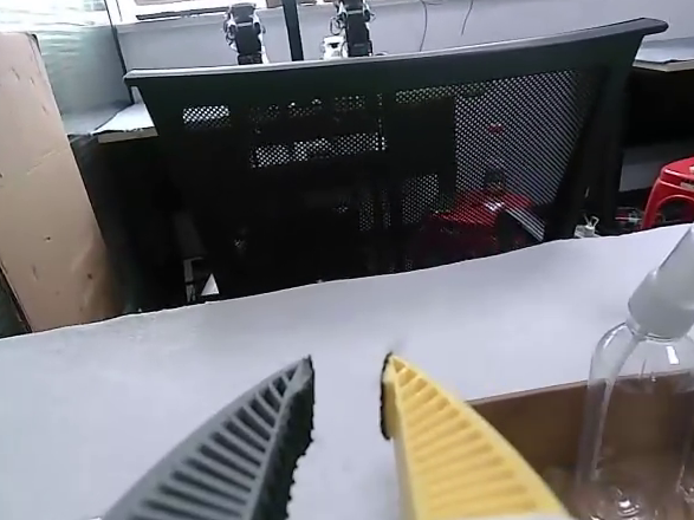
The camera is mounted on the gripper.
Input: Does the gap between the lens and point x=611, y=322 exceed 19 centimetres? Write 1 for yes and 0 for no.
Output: 1
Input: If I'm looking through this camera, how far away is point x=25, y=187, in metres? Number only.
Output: 1.281
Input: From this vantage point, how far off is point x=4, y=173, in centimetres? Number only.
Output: 119.8
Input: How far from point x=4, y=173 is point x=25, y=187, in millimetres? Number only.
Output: 85
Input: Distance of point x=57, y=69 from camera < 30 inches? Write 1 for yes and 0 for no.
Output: 0
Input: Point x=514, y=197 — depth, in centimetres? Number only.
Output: 64.3
